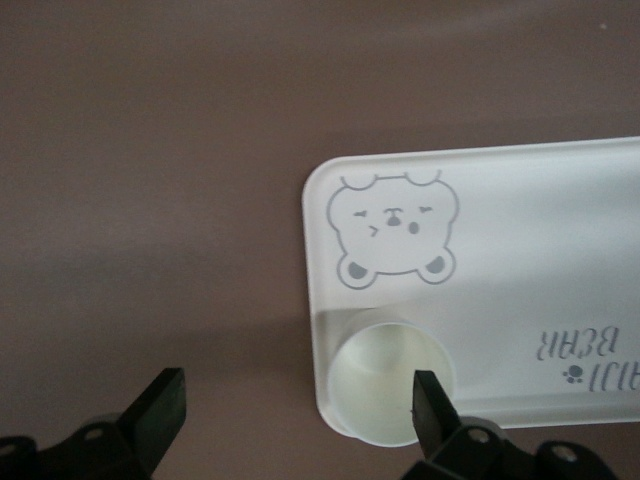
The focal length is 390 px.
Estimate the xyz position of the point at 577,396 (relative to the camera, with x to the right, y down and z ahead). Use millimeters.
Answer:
(207, 124, 313)

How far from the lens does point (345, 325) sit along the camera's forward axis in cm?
31.1

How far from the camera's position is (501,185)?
304 millimetres

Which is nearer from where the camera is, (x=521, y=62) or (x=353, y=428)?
(x=353, y=428)

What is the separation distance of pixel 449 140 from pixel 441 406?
236mm

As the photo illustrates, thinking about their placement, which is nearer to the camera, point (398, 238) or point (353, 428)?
point (353, 428)

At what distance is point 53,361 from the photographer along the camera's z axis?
32.2 cm

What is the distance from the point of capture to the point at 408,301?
31.1 cm

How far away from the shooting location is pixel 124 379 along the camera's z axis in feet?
1.054

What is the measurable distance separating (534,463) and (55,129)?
37.5 centimetres

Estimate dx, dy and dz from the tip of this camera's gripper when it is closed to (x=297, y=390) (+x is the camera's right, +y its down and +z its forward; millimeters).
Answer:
(-11, 58, 154)

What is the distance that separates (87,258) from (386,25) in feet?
1.000

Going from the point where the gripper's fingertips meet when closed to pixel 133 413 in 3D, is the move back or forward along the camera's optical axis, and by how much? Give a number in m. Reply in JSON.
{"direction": "back", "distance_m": 0.046}

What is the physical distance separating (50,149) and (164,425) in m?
0.281

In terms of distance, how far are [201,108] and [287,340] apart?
199mm

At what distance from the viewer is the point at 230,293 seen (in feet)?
1.034

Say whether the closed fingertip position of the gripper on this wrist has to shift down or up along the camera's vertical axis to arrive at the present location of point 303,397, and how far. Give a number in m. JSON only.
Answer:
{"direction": "down", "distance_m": 0.064}

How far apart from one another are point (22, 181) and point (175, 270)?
0.145 metres

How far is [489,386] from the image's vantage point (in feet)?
1.026

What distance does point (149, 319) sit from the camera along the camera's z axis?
12.52 inches

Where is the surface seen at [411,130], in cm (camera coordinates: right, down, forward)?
(7.0, -9.0, 30.5)

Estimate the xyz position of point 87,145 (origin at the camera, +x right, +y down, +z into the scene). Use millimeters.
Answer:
(-191, -80, 311)

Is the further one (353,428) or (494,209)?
(494,209)

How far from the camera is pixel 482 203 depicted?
305mm

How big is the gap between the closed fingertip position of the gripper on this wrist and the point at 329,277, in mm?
151
